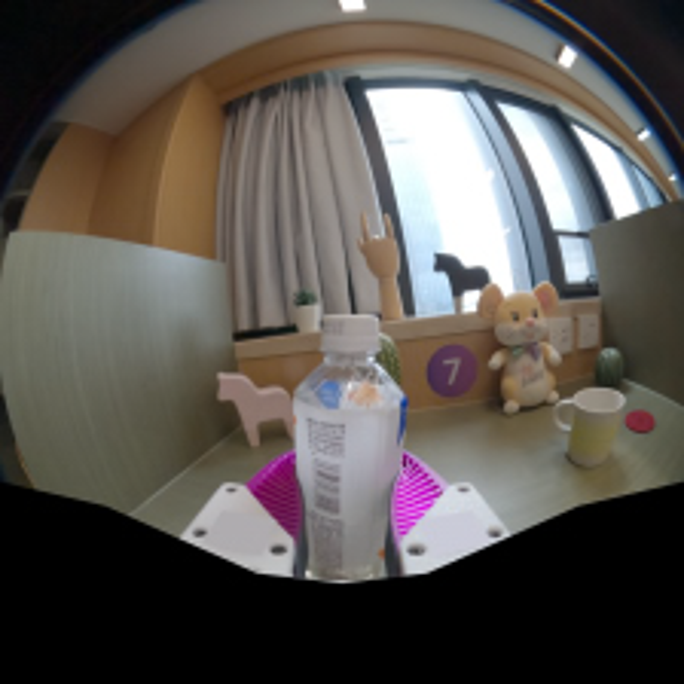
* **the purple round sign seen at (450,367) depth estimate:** 21.3 in
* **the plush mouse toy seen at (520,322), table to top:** 8.9 in
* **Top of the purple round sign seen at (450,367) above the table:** 5.1 in
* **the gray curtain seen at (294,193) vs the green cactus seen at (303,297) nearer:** the green cactus
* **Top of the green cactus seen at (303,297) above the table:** 11.4 in
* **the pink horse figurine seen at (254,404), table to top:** 5.7 in
